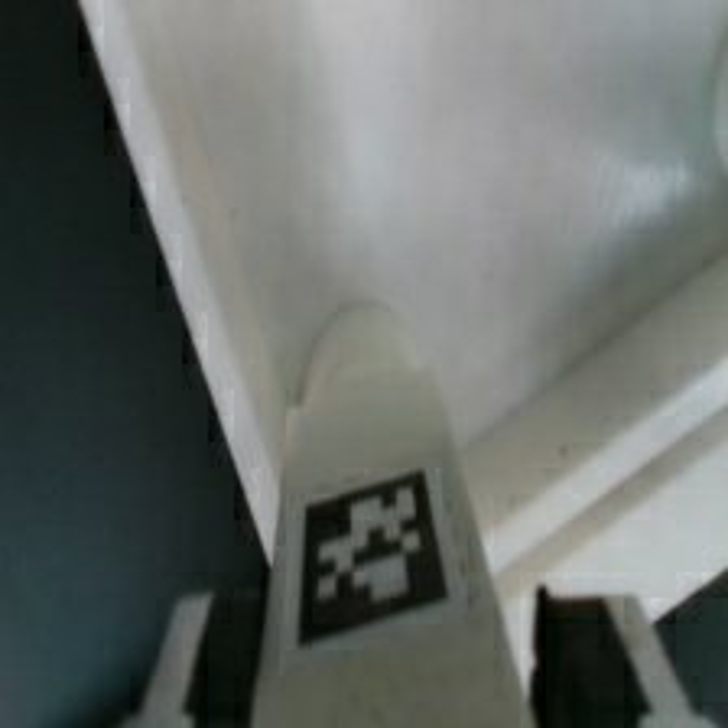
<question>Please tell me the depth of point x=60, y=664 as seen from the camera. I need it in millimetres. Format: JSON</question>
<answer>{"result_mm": 149}</answer>
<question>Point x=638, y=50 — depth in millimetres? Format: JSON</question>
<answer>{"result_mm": 127}</answer>
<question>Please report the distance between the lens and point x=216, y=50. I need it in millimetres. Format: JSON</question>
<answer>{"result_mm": 120}</answer>
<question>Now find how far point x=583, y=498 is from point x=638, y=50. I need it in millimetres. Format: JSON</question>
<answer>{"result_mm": 64}</answer>
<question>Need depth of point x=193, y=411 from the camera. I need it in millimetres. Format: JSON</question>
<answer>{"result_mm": 137}</answer>
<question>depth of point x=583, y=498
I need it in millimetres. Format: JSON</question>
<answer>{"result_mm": 122}</answer>
